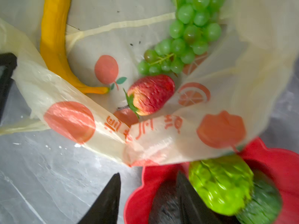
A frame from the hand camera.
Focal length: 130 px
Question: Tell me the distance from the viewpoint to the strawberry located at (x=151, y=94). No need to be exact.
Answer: 168 millimeters from the camera.

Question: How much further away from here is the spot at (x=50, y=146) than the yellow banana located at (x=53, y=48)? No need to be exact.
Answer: 51 millimeters more distance.

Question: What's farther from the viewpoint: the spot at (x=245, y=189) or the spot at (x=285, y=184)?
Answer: The spot at (x=285, y=184), it's more distant.

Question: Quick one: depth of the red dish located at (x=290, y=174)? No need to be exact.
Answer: About 169 millimeters.

